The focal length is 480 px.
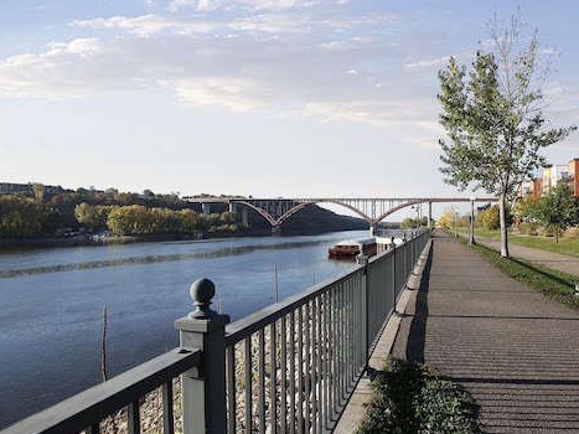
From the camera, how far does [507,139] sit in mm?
21067

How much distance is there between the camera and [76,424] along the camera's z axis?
133cm

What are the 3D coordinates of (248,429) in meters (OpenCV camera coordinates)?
(-0.21, 1.13, 2.56)

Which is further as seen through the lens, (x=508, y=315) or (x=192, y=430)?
(x=508, y=315)

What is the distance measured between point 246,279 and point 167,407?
29470 mm

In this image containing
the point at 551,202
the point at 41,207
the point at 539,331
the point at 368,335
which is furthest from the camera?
the point at 41,207

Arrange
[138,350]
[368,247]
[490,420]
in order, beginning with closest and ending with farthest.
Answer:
[490,420] → [138,350] → [368,247]

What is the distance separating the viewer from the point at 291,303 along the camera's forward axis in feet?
9.90

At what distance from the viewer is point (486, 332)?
22.7ft

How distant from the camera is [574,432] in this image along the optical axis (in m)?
3.54

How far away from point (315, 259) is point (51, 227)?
5388 cm

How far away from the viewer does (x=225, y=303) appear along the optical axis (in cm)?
2186

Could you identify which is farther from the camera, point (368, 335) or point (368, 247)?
point (368, 247)

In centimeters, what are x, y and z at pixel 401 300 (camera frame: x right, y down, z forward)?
(235, 176, 991)

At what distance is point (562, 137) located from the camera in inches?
800

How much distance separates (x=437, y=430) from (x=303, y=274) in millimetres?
30908

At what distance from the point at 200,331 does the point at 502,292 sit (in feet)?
35.1

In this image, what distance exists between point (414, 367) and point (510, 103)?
19337mm

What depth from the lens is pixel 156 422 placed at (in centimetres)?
764

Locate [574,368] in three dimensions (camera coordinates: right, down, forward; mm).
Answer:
(3172, 1693, 5072)

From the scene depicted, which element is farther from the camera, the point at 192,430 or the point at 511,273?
the point at 511,273

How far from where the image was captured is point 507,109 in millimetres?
21057

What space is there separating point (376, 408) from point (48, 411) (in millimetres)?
3308
